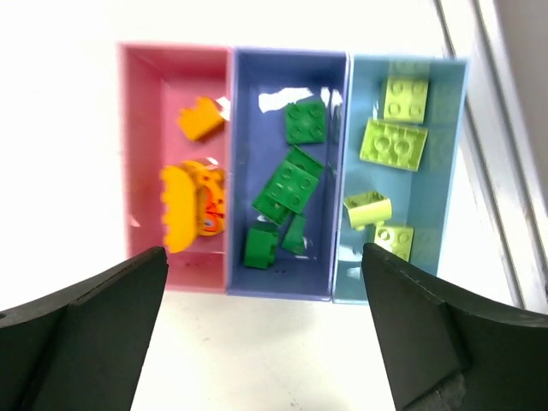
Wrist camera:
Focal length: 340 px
Distance of the orange-yellow brick at (x=201, y=118) from the lens? Answer: 25.8 cm.
At which pixel can you see a pink bin, and how far away, in cm? Answer: (x=141, y=145), 24.9 cm
Estimate how far from the lens pixel (x=161, y=363) is. Answer: 33.6 cm.
Where in the image can you see a light blue bin? Answer: (x=445, y=205)
